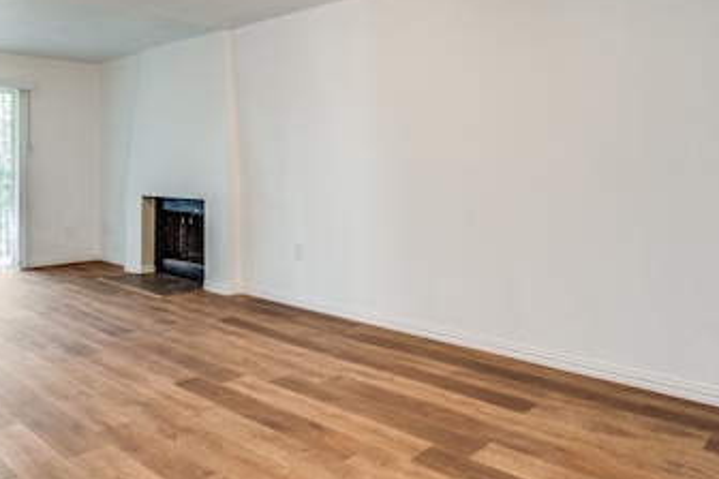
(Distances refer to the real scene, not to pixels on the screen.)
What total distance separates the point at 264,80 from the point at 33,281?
3254 mm

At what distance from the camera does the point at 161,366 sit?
358 cm

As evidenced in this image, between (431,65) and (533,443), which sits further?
(431,65)

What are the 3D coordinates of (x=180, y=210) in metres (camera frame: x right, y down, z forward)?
(-1.87, -0.32, 6.09)

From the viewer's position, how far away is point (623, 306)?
3.27 meters

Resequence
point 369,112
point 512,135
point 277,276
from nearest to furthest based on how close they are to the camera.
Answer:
point 512,135 < point 369,112 < point 277,276

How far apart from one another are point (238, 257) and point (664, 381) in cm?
358

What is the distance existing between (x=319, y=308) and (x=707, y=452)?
2890mm

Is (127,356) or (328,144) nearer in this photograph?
(127,356)

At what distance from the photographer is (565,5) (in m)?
3.27

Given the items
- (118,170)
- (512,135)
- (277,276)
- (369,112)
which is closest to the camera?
(512,135)

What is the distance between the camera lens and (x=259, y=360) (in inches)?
146

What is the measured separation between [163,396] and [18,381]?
880 mm

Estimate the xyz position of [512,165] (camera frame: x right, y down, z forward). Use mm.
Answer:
(924, -463, 3590)

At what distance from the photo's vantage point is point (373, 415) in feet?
9.64

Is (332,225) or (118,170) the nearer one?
(332,225)

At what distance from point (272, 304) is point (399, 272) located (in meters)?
1.37

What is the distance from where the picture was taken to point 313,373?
349 cm

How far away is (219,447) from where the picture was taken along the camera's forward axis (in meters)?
2.61

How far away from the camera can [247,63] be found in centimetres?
521

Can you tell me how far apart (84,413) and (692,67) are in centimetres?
344

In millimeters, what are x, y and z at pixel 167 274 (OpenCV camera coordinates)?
(-2057, 351, 6330)

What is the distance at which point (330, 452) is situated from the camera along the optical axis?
258 centimetres
